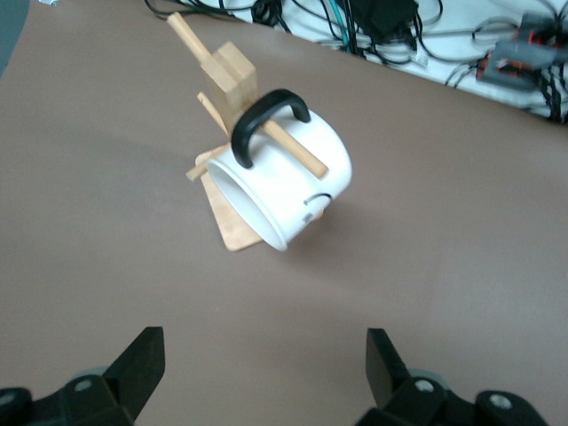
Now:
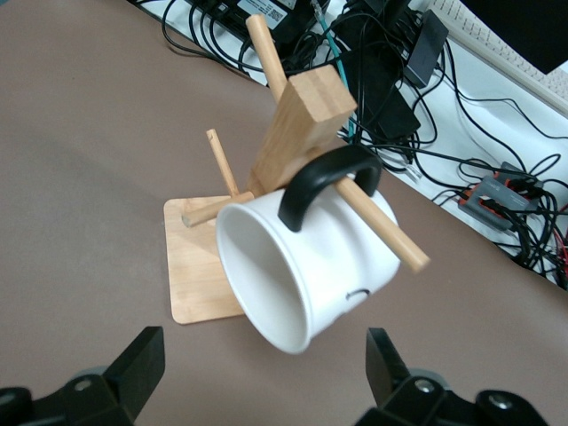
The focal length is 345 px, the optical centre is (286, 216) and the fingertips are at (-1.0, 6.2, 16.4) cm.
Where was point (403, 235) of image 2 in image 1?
[308, 154]
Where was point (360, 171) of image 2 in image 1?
[290, 107]
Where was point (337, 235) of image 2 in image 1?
[284, 161]
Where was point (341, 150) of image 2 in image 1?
[263, 99]
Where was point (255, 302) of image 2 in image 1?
[260, 224]
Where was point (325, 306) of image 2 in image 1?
[289, 215]
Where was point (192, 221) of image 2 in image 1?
[193, 177]
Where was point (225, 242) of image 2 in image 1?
[223, 186]
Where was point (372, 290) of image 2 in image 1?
[333, 192]
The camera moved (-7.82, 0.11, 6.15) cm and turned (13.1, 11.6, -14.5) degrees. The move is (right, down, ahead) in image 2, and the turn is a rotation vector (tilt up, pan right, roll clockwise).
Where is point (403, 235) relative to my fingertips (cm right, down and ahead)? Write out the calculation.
In image 1: (308, 154)
Lens distortion: small
With the camera's turn undone = (308, 154) rotated by (-13.1, -11.6, 14.5) degrees = (243, 231)
Parallax in x = 243 - 403 = -160 px
Pixels from centre = 243 - 286 = -43 px
Depth = (focal length · move right - pixels from centre · move ahead) / parallax = (345 · (-7.82) - (-43) · 6.15) / (-160) = (-2697.9 - (-264.45)) / (-160) = -2433.45 / (-160) = 15.2 cm
Right of the camera = (x - centre x) · depth / focal length = (403 - 286) · 15.2 / 345 = 5.2 cm
Down from the camera = (y - centre y) · depth / focal length = (235 - 216) · 15.2 / 345 = 0.8 cm
Offset = (right, down, depth) - fingertips = (5.2, 0.8, 15.2) - (-1.0, 6.2, 16.4) = (6.2, -5.4, -1.2) cm
Would the fingertips close on that exact spot? no
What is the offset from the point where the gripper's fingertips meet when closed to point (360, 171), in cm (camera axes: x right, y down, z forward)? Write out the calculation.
In image 1: (290, 107)
Lens distortion: small
With the camera's turn undone = (290, 107) rotated by (-13.1, -11.6, 14.5) degrees = (238, 184)
Parallax in x = 238 - 360 = -122 px
Pixels from centre = 238 - 286 = -48 px
Depth = (focal length · move right - pixels from centre · move ahead) / parallax = (345 · (-7.82) - (-48) · 6.15) / (-122) = (-2697.9 - (-295.2)) / (-122) = -2402.7 / (-122) = 19.7 cm
Right of the camera = (x - centre x) · depth / focal length = (360 - 286) · 19.7 / 345 = 4.2 cm
Down from the camera = (y - centre y) · depth / focal length = (171 - 216) · 19.7 / 345 = -2.6 cm
Offset = (right, down, depth) - fingertips = (4.2, -2.6, 19.7) - (-1.0, 6.2, 16.4) = (5.2, -8.8, 3.3) cm
Would the fingertips close on that exact spot? no
